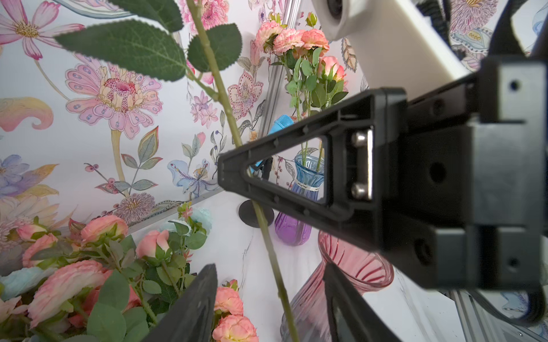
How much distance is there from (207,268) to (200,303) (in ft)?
0.05

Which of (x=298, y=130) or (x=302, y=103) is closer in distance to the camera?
(x=298, y=130)

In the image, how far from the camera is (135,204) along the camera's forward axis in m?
0.47

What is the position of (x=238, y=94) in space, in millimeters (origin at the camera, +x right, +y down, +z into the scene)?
(-105, -212, 605)

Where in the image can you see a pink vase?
(364, 266)

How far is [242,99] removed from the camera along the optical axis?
2.065 feet

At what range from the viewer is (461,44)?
1.486ft

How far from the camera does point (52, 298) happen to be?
0.745 feet

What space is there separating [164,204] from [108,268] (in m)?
0.22

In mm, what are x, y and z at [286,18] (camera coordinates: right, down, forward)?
(50, -459, 633)

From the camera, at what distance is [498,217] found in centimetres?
5.2

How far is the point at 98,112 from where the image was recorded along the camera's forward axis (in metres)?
0.34

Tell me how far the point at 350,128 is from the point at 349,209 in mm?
33

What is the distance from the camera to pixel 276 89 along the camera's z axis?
718 millimetres

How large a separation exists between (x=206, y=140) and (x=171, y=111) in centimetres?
13.7

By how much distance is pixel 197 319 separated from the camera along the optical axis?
0.07 meters

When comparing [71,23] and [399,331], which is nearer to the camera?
[71,23]

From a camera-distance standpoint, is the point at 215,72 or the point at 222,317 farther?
the point at 222,317
